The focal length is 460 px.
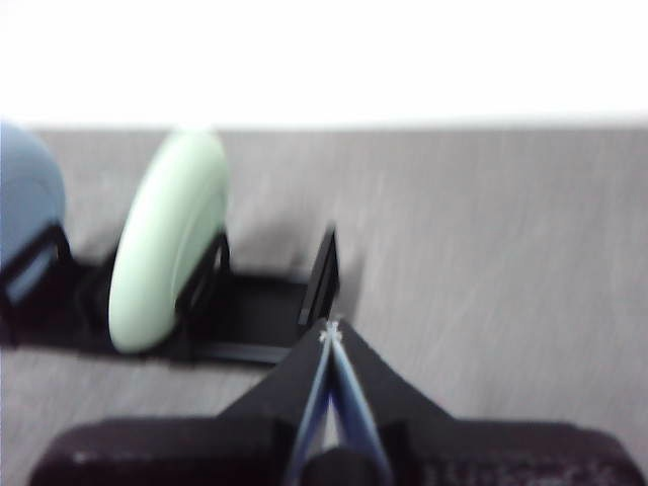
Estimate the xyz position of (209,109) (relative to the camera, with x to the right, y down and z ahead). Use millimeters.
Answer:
(-224, -241, 836)

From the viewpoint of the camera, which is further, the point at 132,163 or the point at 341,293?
the point at 132,163

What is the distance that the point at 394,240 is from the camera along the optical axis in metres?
0.541

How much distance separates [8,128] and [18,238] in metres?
0.107

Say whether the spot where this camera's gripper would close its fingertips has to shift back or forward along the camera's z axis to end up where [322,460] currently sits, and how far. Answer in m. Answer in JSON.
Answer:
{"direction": "back", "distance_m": 0.044}

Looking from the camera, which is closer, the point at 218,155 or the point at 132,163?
the point at 218,155

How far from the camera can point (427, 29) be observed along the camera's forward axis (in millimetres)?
703

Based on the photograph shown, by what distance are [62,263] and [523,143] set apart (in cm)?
64.3

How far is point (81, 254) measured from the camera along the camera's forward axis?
57.0cm

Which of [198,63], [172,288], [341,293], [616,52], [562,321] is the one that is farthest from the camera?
[198,63]

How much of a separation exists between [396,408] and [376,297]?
1.277ft

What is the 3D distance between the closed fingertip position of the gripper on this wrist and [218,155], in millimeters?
286

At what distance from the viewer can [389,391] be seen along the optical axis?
0.089 metres

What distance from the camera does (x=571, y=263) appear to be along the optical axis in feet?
1.586

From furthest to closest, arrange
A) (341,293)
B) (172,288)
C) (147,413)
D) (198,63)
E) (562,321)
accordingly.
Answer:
(198,63)
(341,293)
(562,321)
(147,413)
(172,288)

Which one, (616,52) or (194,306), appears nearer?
(194,306)

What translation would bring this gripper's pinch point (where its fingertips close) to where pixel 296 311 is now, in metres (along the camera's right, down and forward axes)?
(-0.036, 0.044, 0.321)

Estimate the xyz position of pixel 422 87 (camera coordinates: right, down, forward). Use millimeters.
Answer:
(150, -255, 755)

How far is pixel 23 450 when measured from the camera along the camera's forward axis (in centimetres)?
36.3

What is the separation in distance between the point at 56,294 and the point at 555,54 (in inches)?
29.52

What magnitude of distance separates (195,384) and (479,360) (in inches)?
9.81

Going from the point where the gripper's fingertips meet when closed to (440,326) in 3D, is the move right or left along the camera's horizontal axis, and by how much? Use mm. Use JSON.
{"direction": "right", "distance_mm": 103}

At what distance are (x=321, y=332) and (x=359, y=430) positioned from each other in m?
0.033

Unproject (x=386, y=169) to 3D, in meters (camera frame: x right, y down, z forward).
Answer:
(0.080, -0.106, 0.671)

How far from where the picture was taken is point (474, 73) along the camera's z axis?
0.730 m

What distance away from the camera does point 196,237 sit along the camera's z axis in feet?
1.259

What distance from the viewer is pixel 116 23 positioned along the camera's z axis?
2.523ft
